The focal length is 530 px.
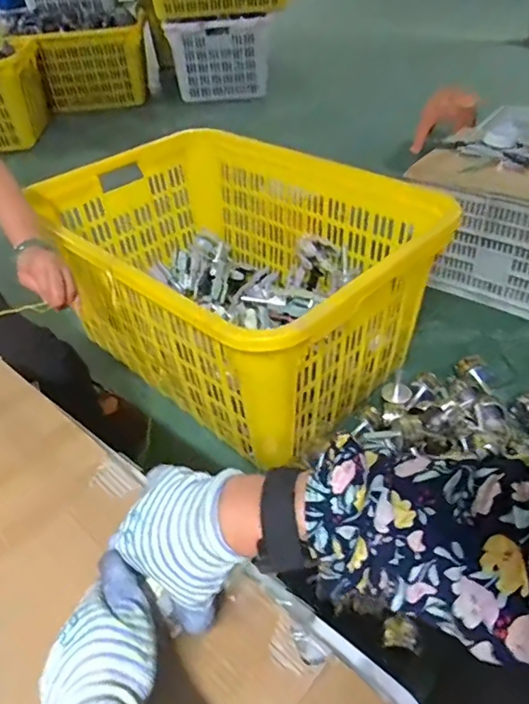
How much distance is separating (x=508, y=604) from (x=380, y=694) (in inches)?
7.04

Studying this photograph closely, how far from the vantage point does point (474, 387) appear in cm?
119.5

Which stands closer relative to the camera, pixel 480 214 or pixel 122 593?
pixel 122 593

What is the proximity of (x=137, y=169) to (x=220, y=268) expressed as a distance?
0.348 metres

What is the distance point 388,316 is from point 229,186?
0.665 metres

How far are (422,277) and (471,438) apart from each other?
1.102 ft

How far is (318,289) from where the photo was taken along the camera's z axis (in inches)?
55.37

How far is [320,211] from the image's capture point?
1.365 m

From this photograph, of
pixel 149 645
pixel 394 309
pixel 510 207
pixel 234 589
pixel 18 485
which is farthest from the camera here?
pixel 510 207

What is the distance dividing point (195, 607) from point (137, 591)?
4.4cm

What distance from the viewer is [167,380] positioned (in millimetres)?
1136

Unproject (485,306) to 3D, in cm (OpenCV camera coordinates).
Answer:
(67.2, -13.8, 161.4)

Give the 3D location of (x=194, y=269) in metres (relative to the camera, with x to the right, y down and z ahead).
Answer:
(-0.200, -0.237, 1.518)

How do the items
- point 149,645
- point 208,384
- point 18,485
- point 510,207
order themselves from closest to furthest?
point 149,645 → point 18,485 → point 208,384 → point 510,207

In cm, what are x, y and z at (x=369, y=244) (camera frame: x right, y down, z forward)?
(25.8, -26.4, 130.7)

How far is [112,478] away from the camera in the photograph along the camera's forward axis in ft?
1.860

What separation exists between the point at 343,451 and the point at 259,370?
48.8cm

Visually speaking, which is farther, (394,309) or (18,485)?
(394,309)

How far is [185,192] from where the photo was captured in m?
1.570

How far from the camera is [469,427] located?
1.051 meters

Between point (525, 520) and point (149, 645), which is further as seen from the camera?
point (149, 645)

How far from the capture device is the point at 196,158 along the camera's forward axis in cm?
152.5

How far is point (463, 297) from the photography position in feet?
5.382
